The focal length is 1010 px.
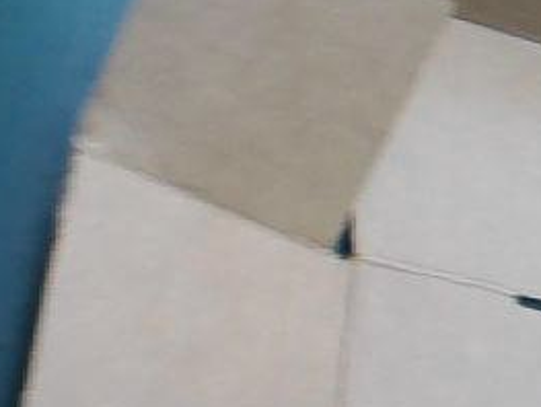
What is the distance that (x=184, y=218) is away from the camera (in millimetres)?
293

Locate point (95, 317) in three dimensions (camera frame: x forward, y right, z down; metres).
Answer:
(0.277, -0.048, 0.031)

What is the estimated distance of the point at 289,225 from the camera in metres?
0.314

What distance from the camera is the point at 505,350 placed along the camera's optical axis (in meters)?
0.329

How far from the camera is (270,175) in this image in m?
0.305

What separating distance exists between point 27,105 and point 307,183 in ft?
0.289

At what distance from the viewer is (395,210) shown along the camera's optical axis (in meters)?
0.336

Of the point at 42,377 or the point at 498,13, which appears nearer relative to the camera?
the point at 42,377

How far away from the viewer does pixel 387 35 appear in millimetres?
302

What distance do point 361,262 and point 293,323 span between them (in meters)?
0.034

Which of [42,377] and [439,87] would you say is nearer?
[42,377]

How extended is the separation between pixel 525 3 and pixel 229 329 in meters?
0.169

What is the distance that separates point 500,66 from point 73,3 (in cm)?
15.3

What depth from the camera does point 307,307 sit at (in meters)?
0.311

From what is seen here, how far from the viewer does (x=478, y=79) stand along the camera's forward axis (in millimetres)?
367

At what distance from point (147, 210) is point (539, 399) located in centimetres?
14.2

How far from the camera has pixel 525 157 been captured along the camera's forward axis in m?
0.360

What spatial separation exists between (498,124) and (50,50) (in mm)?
156

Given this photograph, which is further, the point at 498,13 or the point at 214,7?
the point at 498,13

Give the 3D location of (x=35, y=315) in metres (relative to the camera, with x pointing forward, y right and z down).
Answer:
(0.287, -0.066, 0.032)

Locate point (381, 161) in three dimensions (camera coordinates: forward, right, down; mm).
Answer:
(342, 37, -14)
